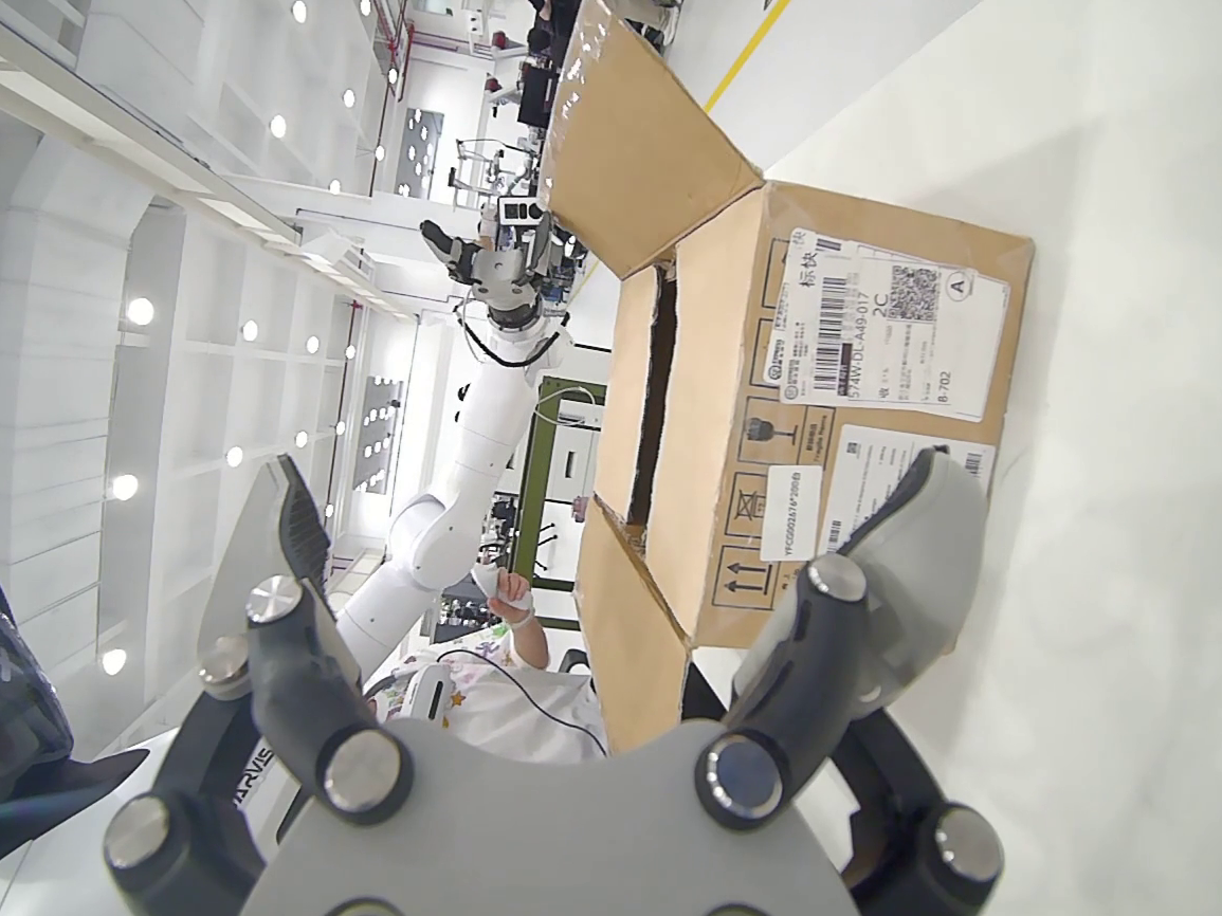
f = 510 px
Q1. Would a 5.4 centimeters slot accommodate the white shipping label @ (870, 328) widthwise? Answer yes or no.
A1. no

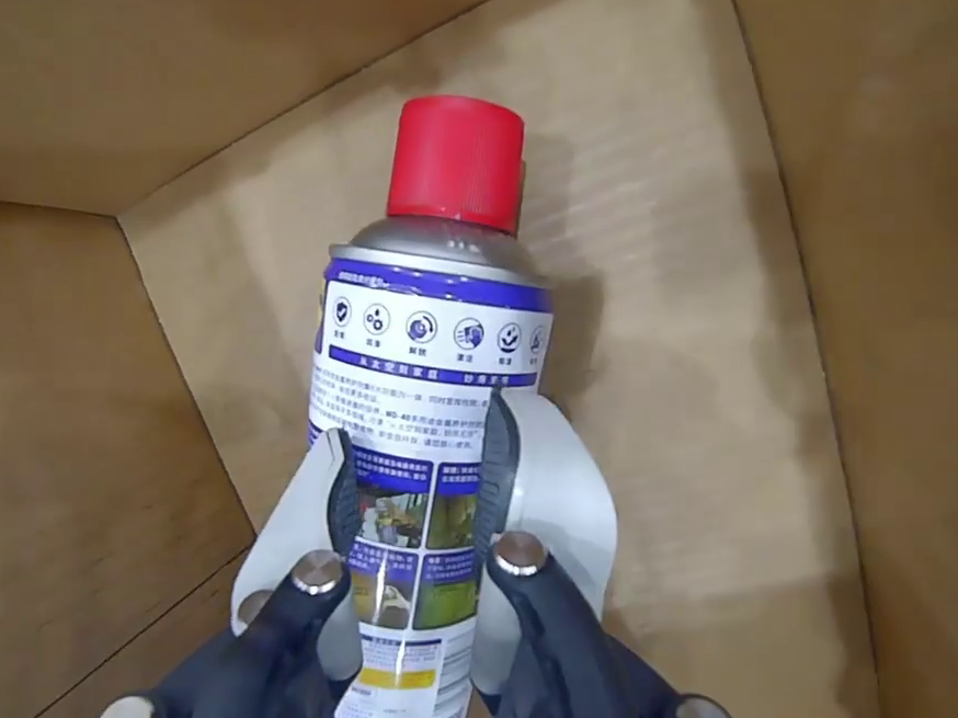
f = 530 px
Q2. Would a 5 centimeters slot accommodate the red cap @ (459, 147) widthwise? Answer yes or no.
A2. yes

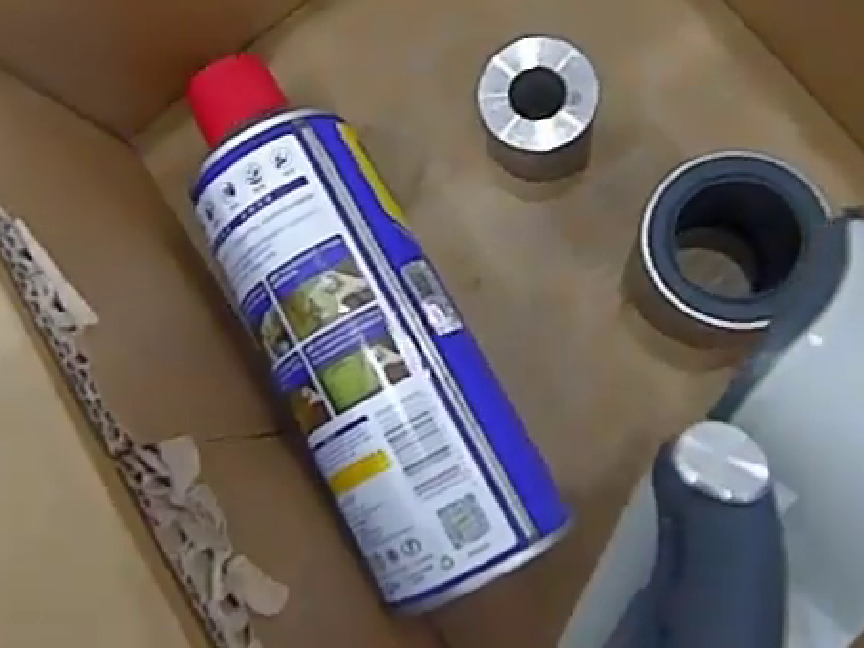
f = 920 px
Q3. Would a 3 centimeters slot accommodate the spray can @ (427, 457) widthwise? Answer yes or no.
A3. no

